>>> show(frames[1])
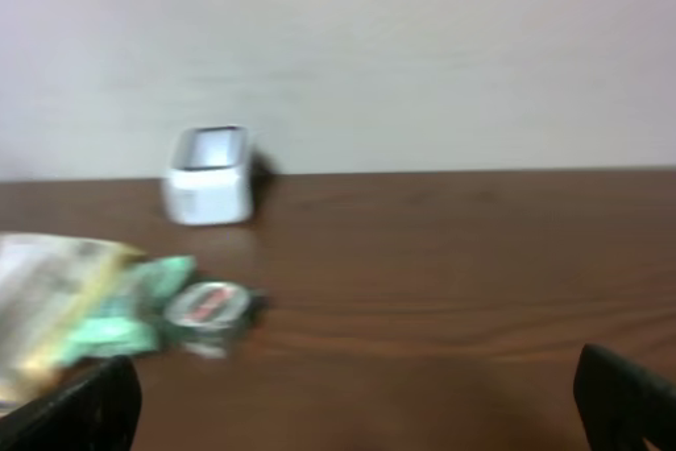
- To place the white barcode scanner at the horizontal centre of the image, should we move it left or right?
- Right.
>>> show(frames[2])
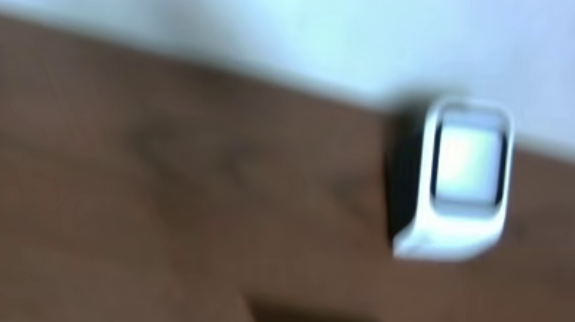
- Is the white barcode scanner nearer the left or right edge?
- Right.
